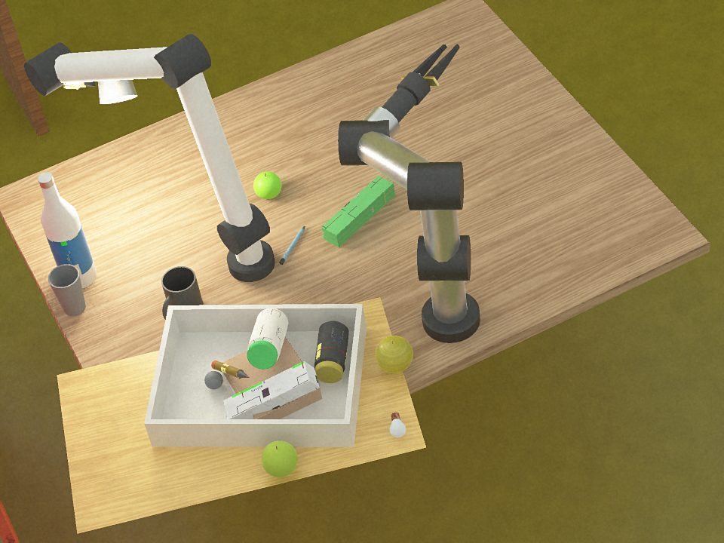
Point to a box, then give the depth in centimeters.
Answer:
(358, 211), 371.8 centimeters

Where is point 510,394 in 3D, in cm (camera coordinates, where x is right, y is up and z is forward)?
(35.5, -29.5, 416.1)

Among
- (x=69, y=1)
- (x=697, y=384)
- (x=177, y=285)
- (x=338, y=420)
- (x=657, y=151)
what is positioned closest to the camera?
(x=338, y=420)

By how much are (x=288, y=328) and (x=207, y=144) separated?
41.5 cm

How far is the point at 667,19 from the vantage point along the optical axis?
500.0 centimetres

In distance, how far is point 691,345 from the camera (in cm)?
419.9

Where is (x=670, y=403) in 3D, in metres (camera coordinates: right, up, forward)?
(0.726, -0.310, 4.092)

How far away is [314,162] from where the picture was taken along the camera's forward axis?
389.0 centimetres

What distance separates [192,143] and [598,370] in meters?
1.113

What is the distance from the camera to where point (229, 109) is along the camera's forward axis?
4.039m

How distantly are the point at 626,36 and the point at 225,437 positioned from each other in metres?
2.149

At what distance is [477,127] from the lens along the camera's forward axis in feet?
12.814

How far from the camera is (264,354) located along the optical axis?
3.383 metres

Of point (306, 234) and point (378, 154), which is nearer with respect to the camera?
point (378, 154)

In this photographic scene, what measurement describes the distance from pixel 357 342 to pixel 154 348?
44.2 centimetres

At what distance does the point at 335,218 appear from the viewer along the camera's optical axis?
3712mm

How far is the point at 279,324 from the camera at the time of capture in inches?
135.88

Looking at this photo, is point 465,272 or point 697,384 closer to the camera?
point 465,272
